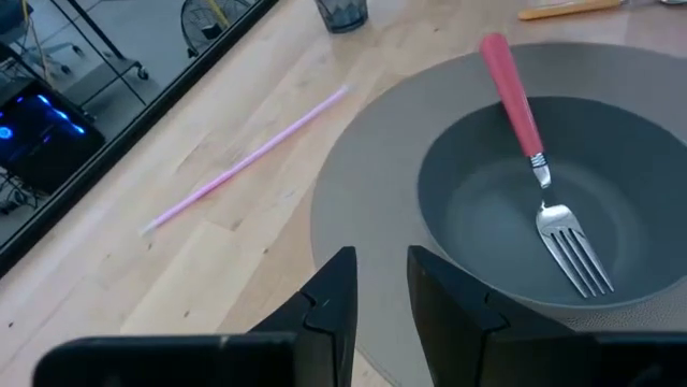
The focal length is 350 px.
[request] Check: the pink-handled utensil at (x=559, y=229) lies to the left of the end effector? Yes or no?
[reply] no
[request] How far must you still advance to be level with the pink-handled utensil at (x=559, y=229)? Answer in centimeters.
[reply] 11.7 centimeters
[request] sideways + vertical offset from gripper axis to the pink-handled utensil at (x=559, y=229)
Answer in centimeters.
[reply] right 13.4 centimeters, down 4.5 centimeters
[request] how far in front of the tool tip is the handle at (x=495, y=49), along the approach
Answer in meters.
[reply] 0.177 meters
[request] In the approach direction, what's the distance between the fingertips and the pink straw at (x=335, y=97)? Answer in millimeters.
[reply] 338 millimeters
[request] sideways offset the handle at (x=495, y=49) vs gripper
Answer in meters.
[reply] right 0.097 meters
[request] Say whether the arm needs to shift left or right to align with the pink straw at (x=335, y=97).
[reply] left
